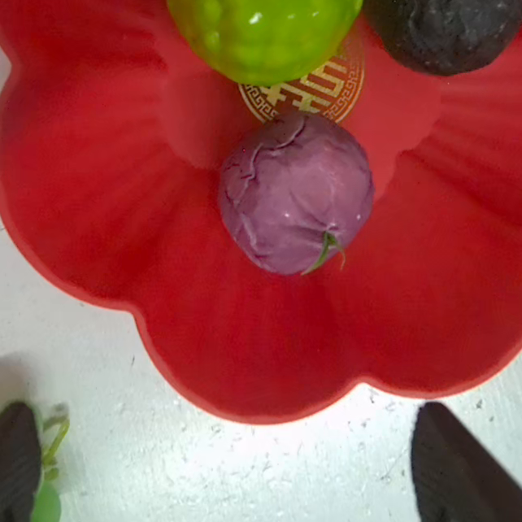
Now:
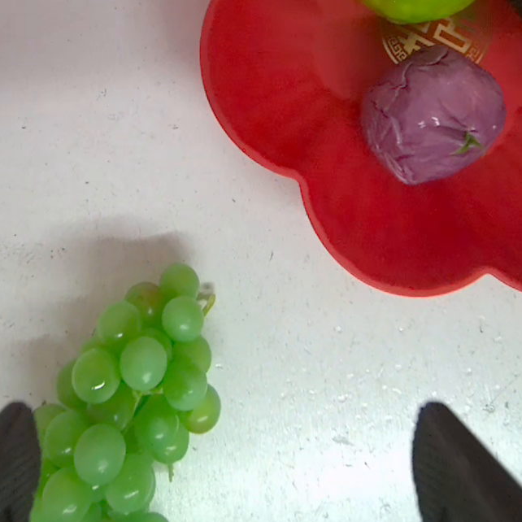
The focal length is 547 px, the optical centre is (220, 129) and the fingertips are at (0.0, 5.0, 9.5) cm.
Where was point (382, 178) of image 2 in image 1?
[244, 277]
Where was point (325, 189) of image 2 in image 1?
[171, 310]
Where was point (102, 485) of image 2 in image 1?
out of view
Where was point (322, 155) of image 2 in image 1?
[170, 259]
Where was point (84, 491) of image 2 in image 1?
out of view
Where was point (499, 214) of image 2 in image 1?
[375, 303]
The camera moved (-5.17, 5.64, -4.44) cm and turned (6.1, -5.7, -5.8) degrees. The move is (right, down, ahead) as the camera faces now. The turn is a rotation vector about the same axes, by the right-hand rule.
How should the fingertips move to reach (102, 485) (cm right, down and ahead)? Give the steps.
Match in image 1: out of view, so can't triangulate
Estimated depth ≈ 19.8 cm
Right of the camera ≈ -4.3 cm
Down from the camera ≈ 12.1 cm
Offset = (right, down, depth) - fingertips = (-4.3, 12.1, 19.8) - (0.0, 5.0, 9.5) = (-4.3, 7.1, 10.3) cm
Between the fingers? no
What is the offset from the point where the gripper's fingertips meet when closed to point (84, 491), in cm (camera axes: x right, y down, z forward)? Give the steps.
Match in image 1: out of view, so can't triangulate
Estimated depth ≈ 20.1 cm
Right of the camera ≈ -5.0 cm
Down from the camera ≈ 12.5 cm
Offset = (right, down, depth) - fingertips = (-5.0, 12.5, 20.1) - (0.0, 5.0, 9.5) = (-5.0, 7.5, 10.6) cm
Between the fingers? no
